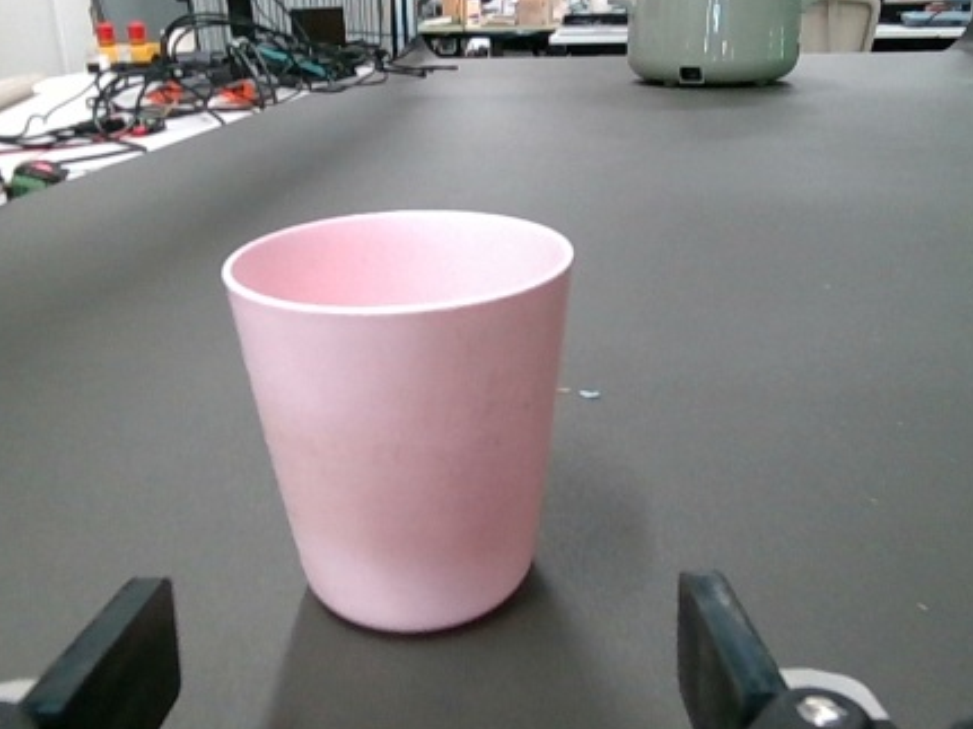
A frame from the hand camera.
Operator: fingers to the pink cup seen at (x=398, y=330) how far
Use cm. Return JSON.
Robot: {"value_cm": 6}
